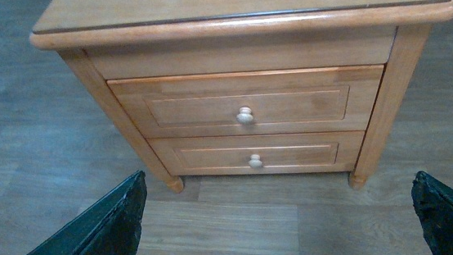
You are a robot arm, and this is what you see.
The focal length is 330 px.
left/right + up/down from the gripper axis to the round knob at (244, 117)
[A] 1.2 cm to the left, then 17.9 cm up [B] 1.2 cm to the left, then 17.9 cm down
B
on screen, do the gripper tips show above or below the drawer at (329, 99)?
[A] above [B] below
B
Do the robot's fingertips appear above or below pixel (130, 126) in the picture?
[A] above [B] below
B
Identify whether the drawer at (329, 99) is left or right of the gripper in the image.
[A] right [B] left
A
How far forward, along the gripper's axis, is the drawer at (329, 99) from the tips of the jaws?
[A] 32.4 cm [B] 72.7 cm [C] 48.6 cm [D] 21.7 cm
A
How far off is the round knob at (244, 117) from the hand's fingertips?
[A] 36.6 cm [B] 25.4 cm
A
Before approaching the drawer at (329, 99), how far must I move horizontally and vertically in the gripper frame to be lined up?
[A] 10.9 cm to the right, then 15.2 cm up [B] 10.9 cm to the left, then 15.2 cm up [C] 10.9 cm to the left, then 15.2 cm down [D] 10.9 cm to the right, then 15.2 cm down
D
